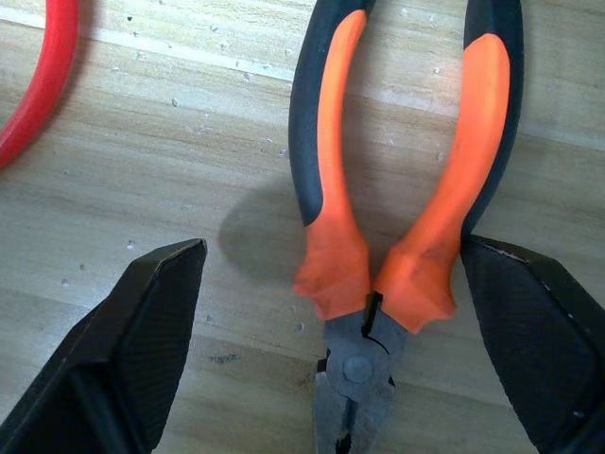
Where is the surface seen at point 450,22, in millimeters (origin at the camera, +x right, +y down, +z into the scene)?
(42, -56, 104)

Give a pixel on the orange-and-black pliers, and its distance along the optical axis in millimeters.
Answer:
(442,203), 93 millimeters

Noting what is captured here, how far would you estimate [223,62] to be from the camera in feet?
0.355

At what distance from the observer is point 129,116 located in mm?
110

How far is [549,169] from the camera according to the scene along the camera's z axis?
0.105 m

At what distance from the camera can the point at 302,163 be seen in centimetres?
9.1

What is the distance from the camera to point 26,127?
105mm

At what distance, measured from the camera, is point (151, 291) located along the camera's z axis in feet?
0.223

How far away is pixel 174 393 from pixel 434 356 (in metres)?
0.073

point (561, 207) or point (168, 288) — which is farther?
point (561, 207)

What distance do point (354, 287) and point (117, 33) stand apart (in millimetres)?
99

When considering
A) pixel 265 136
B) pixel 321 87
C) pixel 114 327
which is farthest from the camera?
pixel 265 136

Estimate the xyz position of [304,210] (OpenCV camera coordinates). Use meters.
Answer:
(0.001, -0.003, 0.094)

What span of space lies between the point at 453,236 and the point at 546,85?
53mm

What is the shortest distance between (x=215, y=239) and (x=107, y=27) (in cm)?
6.9

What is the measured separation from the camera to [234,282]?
11.2 centimetres

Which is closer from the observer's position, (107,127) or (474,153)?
(474,153)

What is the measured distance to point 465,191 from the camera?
0.090 meters
